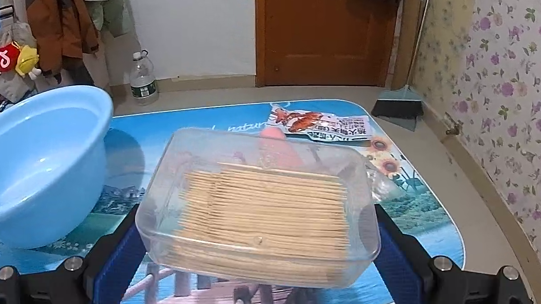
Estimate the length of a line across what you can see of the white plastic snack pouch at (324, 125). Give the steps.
Real size ≈ 16.0 cm
Edges: (267, 119), (373, 131)
Size in the image = √((373 - 267)² + (131 - 119)²) = 107 px
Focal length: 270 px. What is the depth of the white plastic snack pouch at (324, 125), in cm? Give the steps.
Distance from the camera = focal length · real size / size in the image = 270 · 16.0 / 107 = 40.4 cm
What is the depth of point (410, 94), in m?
1.366
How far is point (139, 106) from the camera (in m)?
1.571
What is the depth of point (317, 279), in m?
0.091
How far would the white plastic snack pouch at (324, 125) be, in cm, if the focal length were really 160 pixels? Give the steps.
Distance from the camera = focal length · real size / size in the image = 160 · 16.0 / 107 = 23.9 cm
